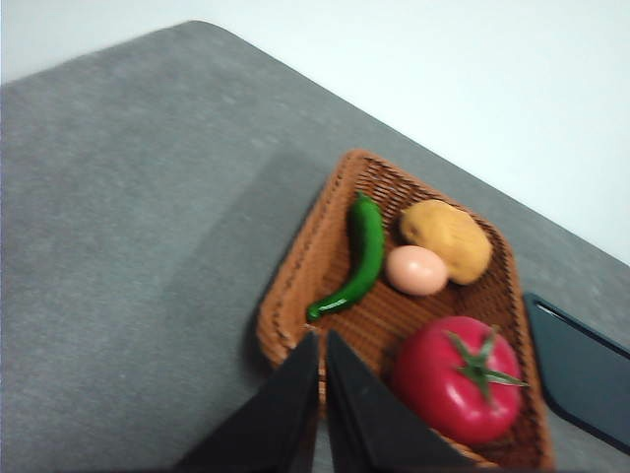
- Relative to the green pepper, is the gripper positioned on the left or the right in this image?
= left
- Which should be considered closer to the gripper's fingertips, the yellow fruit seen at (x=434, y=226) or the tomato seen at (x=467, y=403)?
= tomato
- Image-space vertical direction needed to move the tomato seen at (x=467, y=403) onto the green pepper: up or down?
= up
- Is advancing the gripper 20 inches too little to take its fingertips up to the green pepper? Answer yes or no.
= No.
